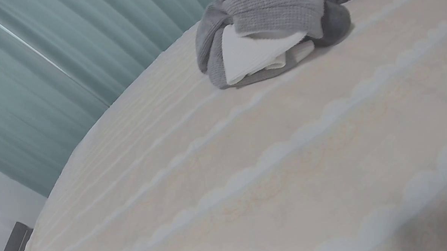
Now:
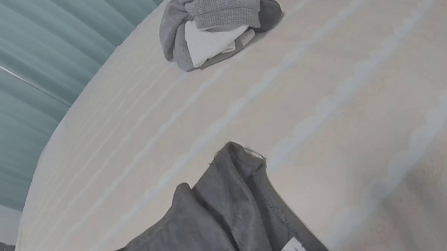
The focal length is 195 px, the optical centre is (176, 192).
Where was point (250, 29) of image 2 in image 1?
[308, 40]
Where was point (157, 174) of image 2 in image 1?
[153, 224]
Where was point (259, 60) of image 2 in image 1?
[318, 86]
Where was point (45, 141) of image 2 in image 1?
[82, 136]
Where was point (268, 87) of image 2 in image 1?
[329, 132]
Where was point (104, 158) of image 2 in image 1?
[114, 178]
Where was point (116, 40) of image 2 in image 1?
[163, 45]
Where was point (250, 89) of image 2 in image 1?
[299, 130]
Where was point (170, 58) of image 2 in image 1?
[204, 69]
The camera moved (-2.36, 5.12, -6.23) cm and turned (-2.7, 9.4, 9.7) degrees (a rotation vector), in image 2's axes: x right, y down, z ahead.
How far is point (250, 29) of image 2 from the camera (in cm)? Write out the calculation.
Same point in image 1: (308, 40)
Lens distortion: too large to triangulate
Estimated depth ≈ 20.8 cm
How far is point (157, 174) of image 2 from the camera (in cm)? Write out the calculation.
Same point in image 1: (153, 224)
Lens distortion: small
Corrected for the turn = (153, 224) rotated by (2.7, -9.4, -9.7) degrees = (125, 222)
Disparity in y = 222 - 174 = 48 px
Pixels from centre = 222 - 192 = 30 px
Depth = (focal length · move down - pixels from centre · move ahead) / disparity = (195 · 5.12 - 30 · (-6.23)) / 48 = (998.4 - (-186.9)) / 48 = 1185.3 / 48 = 24.7 cm
